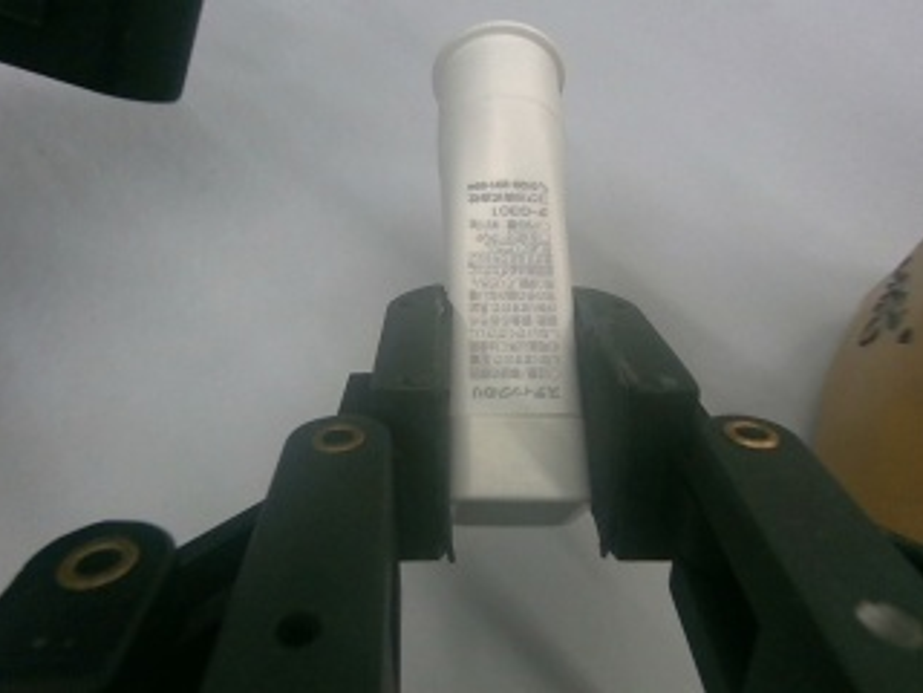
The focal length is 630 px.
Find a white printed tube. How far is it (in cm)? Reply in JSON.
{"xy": [517, 423], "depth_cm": 8.2}
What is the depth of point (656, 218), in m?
0.170
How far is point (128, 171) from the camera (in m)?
0.179
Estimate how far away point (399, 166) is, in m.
0.180
